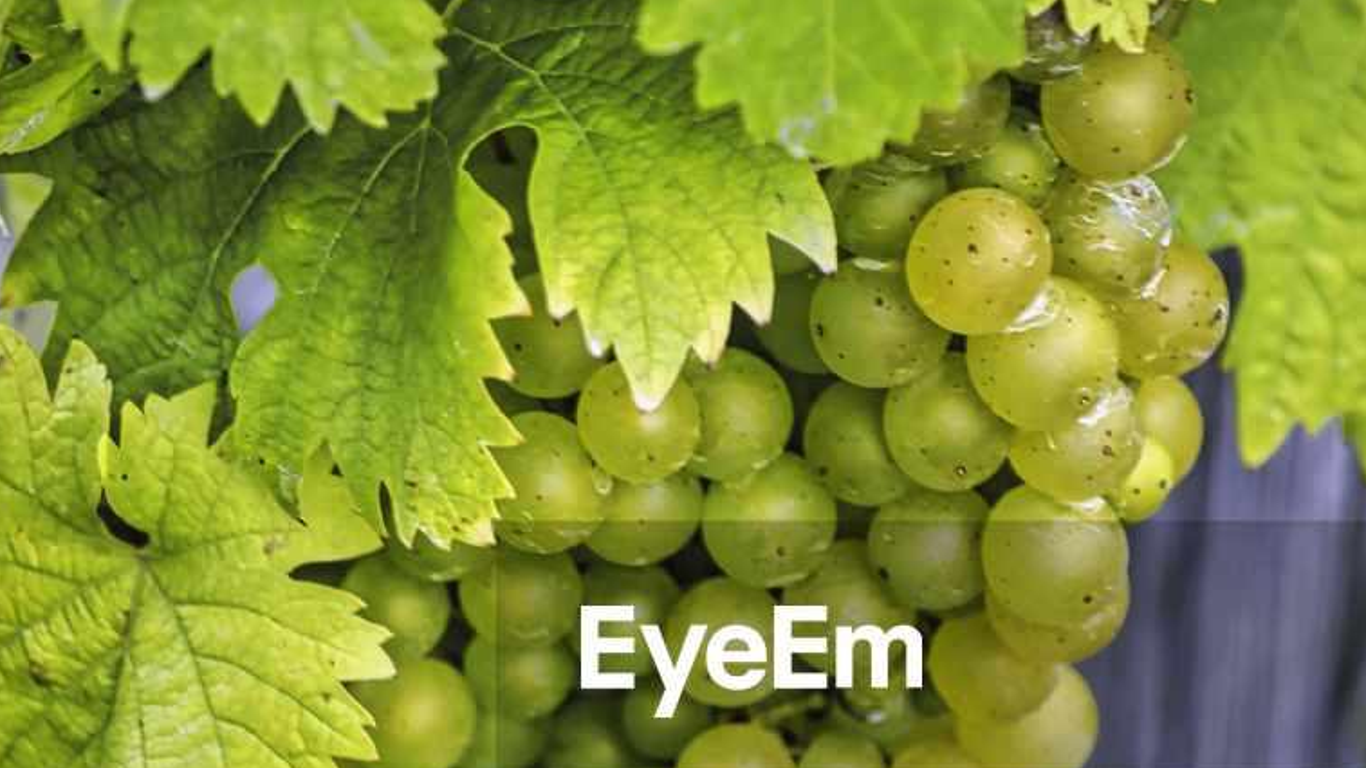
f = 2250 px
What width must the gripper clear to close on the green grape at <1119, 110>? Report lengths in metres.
0.014 m

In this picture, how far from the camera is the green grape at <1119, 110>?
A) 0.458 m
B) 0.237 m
B)

